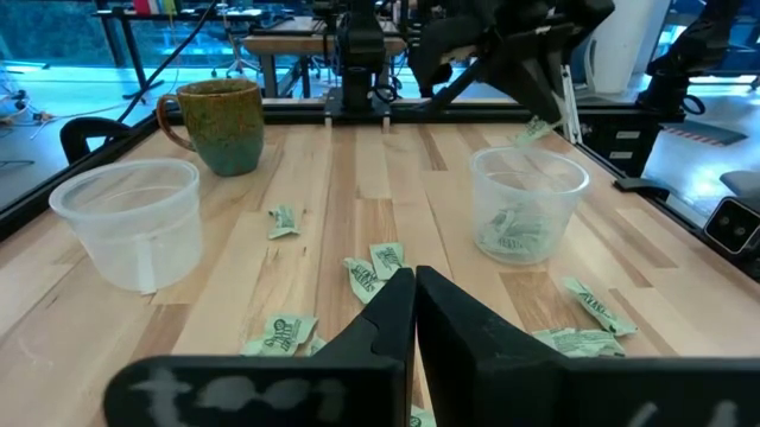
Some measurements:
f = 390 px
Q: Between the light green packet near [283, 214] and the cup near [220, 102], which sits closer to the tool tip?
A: the light green packet
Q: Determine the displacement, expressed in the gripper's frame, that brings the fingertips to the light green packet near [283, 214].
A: left: 5.0 inches, down: 3.7 inches and forward: 12.9 inches
